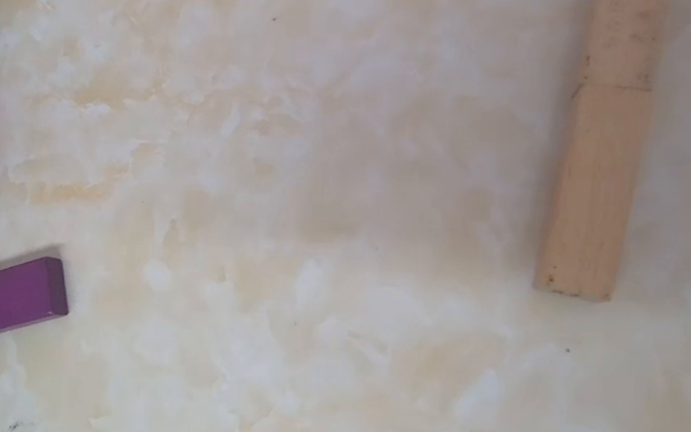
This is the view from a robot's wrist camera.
How much more depth does the spot at pixel (116, 15) have than the spot at pixel (677, 256) (cm)? Just the number. Answer: 5.3
Using depth, how far is the spot at pixel (157, 246) from the spot at pixel (677, 256) (cm)? Just the number. Answer: 21.9
Give me the depth of the spot at pixel (100, 51). I need it in cm. Just the number. Answer: 29.1
Next, the distance between the spot at pixel (377, 143) and the spot at pixel (100, 51). I need it in cm. Just the number. Answer: 15.9
